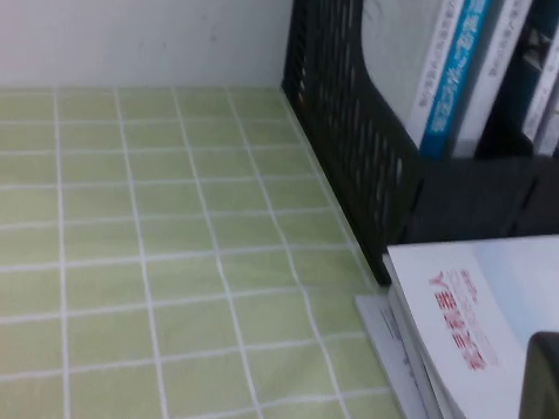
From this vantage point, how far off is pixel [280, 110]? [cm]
65.5 centimeters
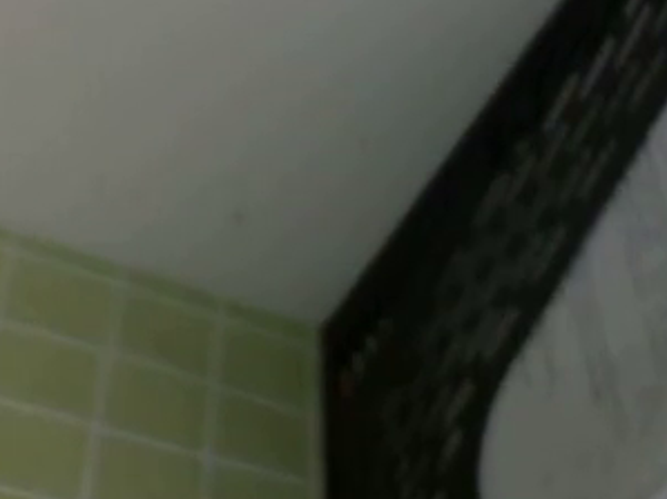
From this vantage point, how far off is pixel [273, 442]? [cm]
59.9 centimeters
